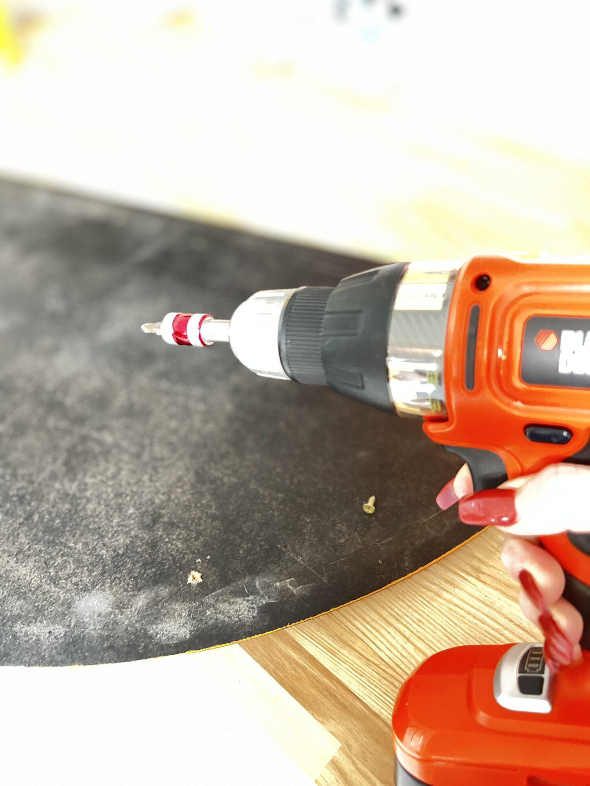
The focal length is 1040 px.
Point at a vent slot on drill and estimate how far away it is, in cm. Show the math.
Location: (471, 347)
Opposite edges: (468, 390), (474, 305)
Size in the image = √((474 - 468)² + (390 - 305)²) = 85 px
Physical size ≈ 2.7 cm
Depth = focal length · physical size / size in the image = 1040 · 2.7 / 85 = 33.0 cm
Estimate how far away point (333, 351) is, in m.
0.35
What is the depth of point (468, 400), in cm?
33.4
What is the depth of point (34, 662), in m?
0.42
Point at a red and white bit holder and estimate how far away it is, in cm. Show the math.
Location: (185, 328)
Opposite edges: (159, 326), (212, 342)
Size in the image = √((212 - 159)² + (342 - 326)²) = 55 px
Physical size ≈ 2.0 cm
Depth = focal length · physical size / size in the image = 1040 · 2.0 / 55 = 37.8 cm
